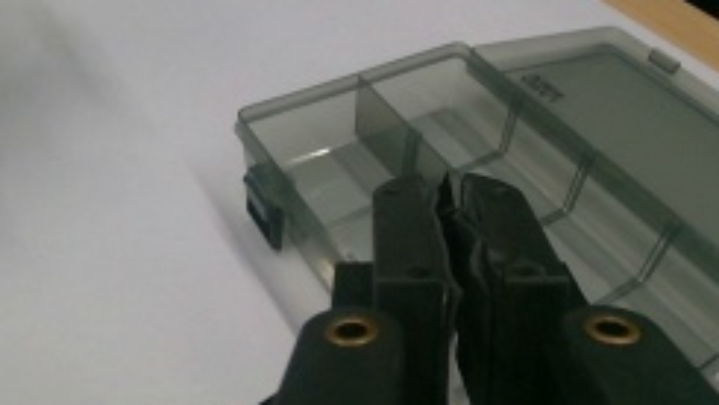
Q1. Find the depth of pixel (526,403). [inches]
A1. Depth: 3.1 in.

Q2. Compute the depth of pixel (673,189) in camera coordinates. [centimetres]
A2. Around 32.2 cm.

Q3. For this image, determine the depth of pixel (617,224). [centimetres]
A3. 28.8 cm.

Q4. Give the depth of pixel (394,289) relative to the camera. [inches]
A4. The depth is 3.0 in.

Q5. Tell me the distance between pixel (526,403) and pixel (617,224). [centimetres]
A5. My estimate is 23.2 cm.

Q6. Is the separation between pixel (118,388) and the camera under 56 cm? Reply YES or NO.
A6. YES

